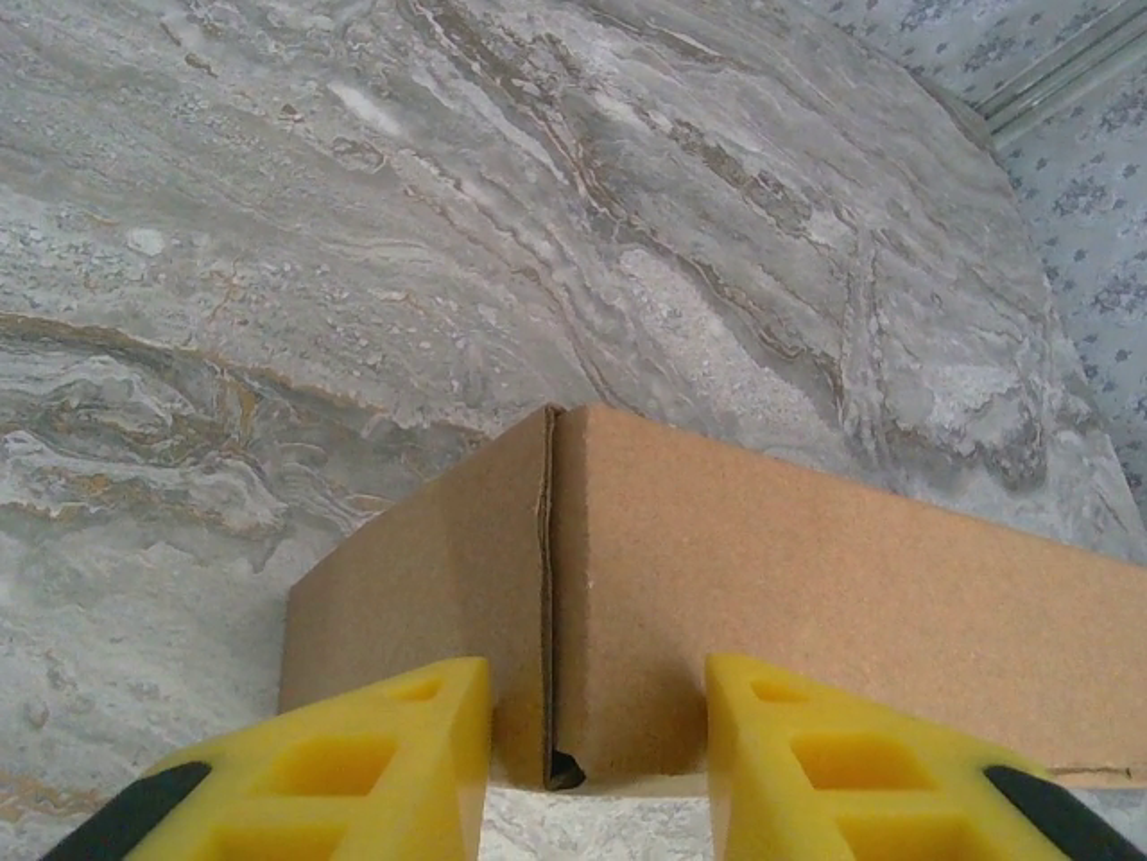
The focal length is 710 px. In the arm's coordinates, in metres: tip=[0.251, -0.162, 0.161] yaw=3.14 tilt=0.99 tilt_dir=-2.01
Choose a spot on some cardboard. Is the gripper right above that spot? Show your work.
Cardboard: pixel (606, 547)
Where the gripper would land: (592, 696)
Offset right in the picture ≈ 0.001 m
Offset up in the picture ≈ 0.020 m
Picture right, in the arm's axes = (cos(yaw), sin(yaw)) = (cos(3.14), sin(3.14)) = (-1.000, 0.002)
Picture up, in the arm's axes = (-sin(yaw), cos(yaw)) = (-0.002, -1.000)
Move = offset right × picture right + offset up × picture up = 0.001 × (-1.000, 0.002) + 0.020 × (-0.002, -1.000) = (-0.001, -0.020) m
Target = tip + move = (0.251, -0.162) + (-0.001, -0.020) = (0.250, -0.182) m
Distance to move = √((-0.001)² + (-0.020)²) = 0.02002 m
Lined up (within 0.02 m)? 0.02002 ≥ 0.02, so no
